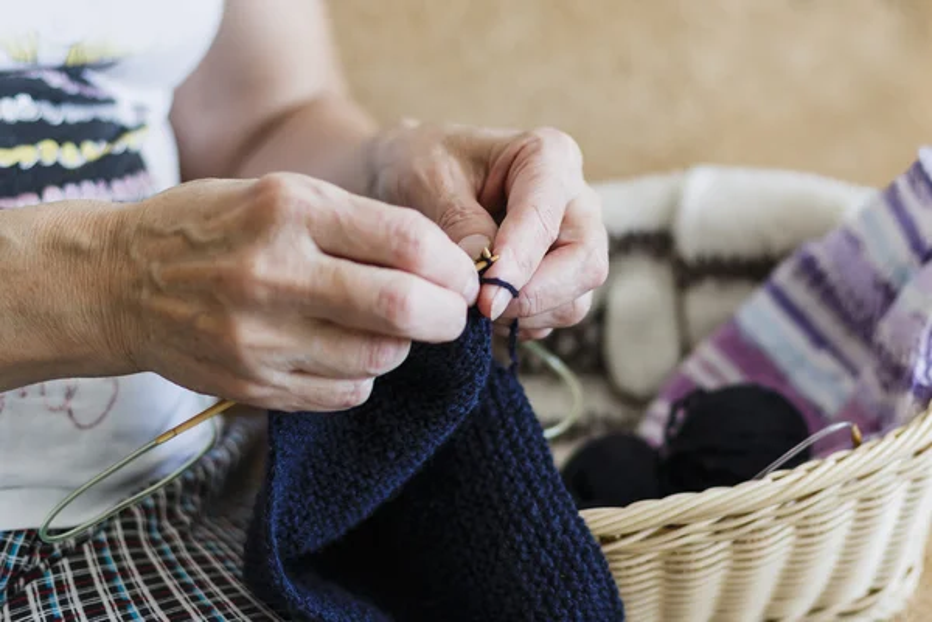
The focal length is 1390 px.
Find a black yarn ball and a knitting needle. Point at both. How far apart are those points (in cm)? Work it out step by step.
Black yarn ball: at (729, 437), depth ≈ 75.7 cm
Knitting needle: at (232, 403), depth ≈ 55.4 cm
Gap in the image plane ≈ 23.8 cm
Depth gap = 75.7 - 55.4 = 20.3 cm
Straight-line distance = √(gap in the image plane² + depth gap²) = √(23.8² + 20.3²) = 31.3 cm
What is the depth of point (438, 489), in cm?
64.6
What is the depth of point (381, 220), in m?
0.50
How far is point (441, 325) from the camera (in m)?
0.51
